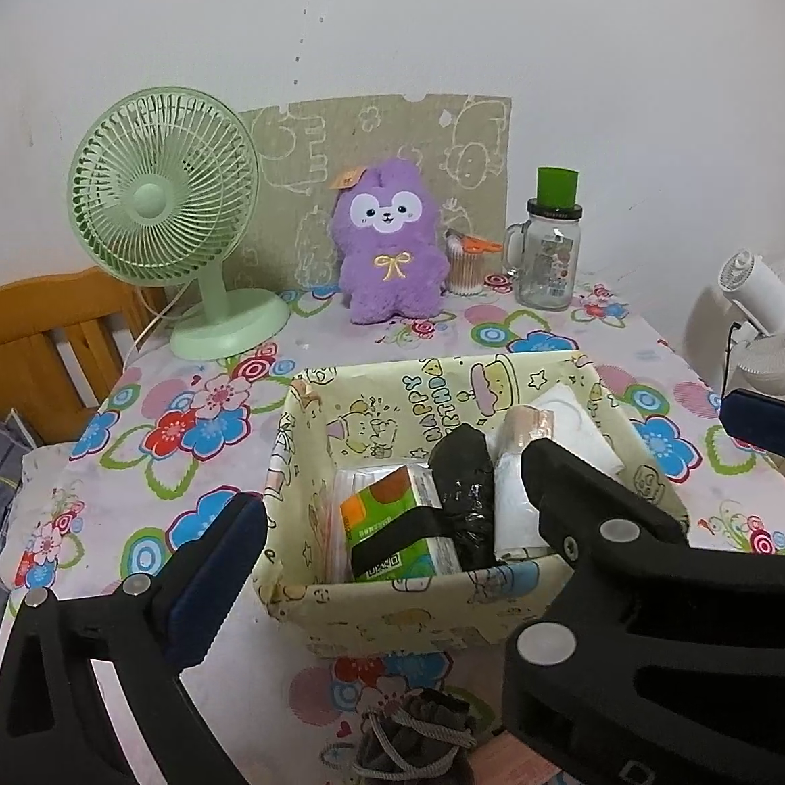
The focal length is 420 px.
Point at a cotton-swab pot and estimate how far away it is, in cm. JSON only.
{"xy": [466, 267], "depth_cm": 54.8}
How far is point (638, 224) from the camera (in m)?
0.628
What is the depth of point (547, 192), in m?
0.458
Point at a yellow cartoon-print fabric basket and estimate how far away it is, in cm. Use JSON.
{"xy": [471, 610], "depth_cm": 15.3}
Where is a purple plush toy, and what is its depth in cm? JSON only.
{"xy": [391, 243], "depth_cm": 47.7}
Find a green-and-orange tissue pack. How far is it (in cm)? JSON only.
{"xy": [374, 514], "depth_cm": 21.0}
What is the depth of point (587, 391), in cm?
25.2
